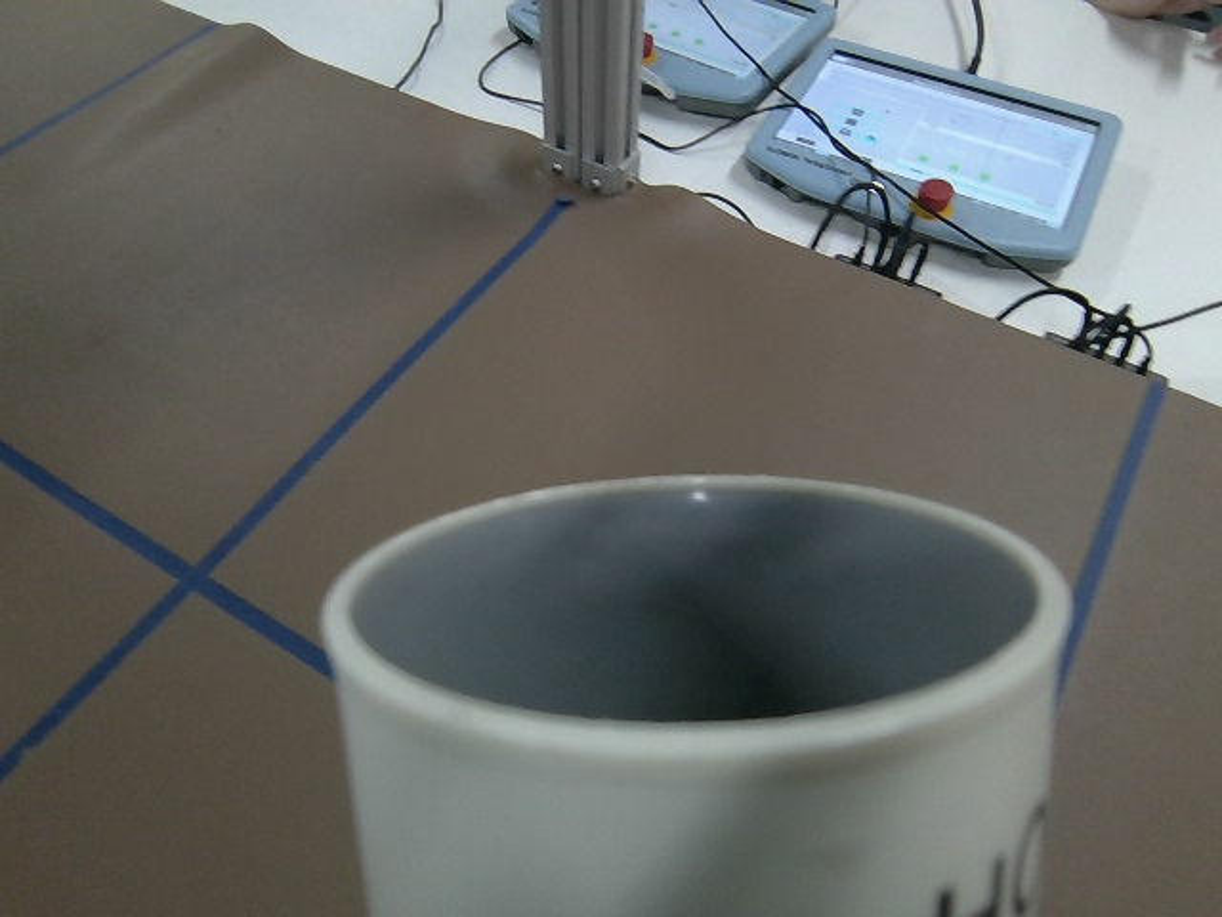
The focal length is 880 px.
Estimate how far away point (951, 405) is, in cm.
52.6
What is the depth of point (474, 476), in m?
0.492
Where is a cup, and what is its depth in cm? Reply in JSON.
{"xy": [718, 696], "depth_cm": 14.5}
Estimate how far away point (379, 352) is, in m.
0.546
